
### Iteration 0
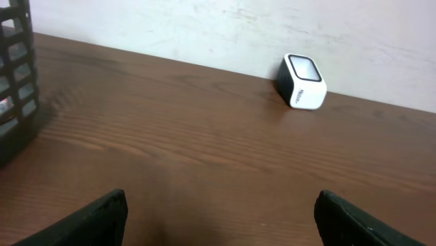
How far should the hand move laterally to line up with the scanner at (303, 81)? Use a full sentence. Centering the tool tip on the scanner at (303, 81) calls for a sideways translation of 18.2 centimeters right.

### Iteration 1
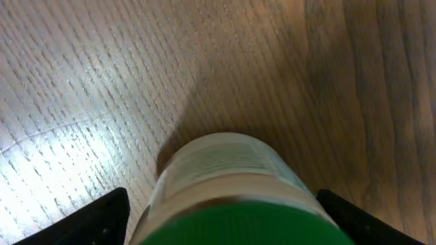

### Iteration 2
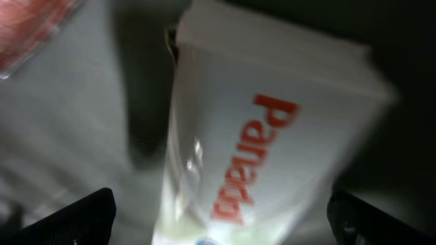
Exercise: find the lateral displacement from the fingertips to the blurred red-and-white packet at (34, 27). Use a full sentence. With respect to the gripper tips, the lateral displacement of the blurred red-and-white packet at (34, 27) is 4.7 centimeters left.
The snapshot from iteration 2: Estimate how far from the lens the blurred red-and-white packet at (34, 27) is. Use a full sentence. Measured from the camera, the blurred red-and-white packet at (34, 27) is 5.7 centimeters away.
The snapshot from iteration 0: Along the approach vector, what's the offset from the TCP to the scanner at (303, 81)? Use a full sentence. Moving straight along its axis, the tool tip reaches the level of the scanner at (303, 81) after 39.5 centimeters.
